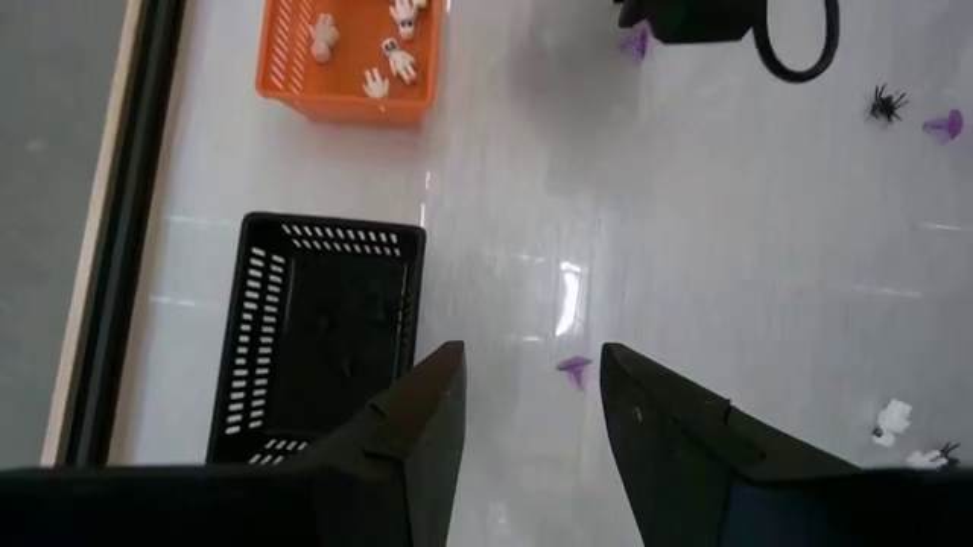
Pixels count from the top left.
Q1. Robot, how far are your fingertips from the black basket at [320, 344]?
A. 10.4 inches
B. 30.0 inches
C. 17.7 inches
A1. A

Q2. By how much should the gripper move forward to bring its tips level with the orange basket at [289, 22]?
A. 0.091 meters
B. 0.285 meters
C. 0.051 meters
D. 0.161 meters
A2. B

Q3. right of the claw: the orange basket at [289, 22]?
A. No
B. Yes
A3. A

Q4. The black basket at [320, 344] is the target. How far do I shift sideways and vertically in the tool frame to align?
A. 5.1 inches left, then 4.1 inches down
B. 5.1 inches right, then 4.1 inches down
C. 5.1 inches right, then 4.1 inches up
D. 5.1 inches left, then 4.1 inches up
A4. A

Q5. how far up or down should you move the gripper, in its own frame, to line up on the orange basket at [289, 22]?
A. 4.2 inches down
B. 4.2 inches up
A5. B

